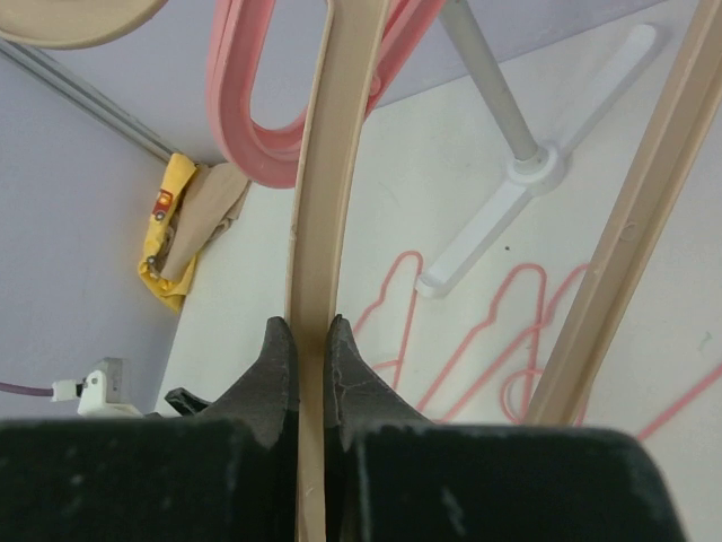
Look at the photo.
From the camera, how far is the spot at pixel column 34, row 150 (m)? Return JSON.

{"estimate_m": 0.740}

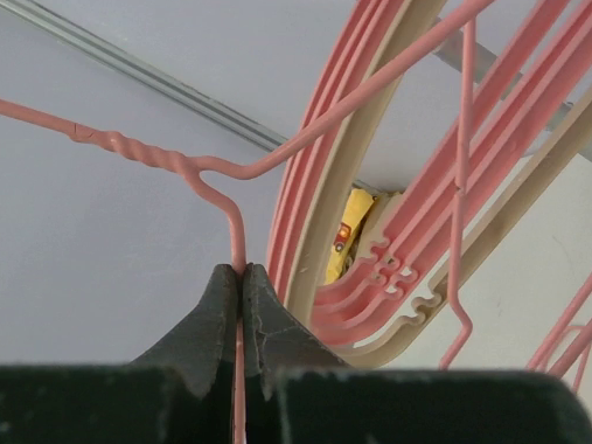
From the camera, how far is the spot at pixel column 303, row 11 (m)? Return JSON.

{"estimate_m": 0.684}

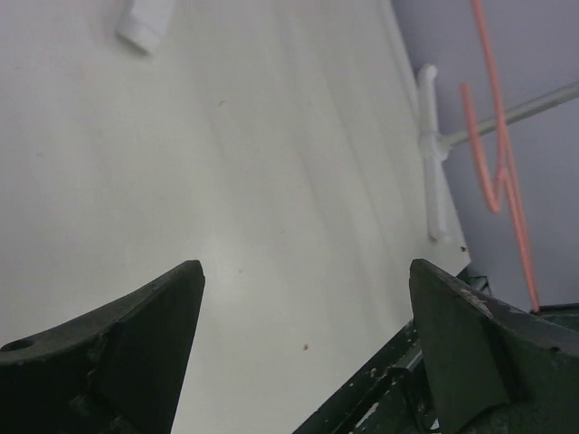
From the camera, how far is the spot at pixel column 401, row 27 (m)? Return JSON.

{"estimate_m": 0.787}

